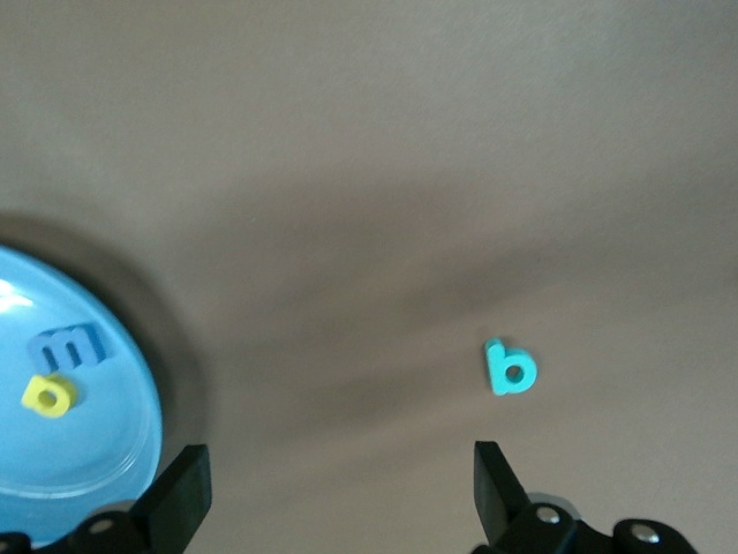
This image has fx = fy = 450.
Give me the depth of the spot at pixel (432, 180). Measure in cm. 21.5 cm
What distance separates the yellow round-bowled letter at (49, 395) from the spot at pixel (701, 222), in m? 0.364 m
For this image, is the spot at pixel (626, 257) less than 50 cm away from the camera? yes
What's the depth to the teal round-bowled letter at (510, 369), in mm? 248 mm
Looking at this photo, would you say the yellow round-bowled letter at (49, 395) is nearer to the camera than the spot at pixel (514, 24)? no
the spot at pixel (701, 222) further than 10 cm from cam yes
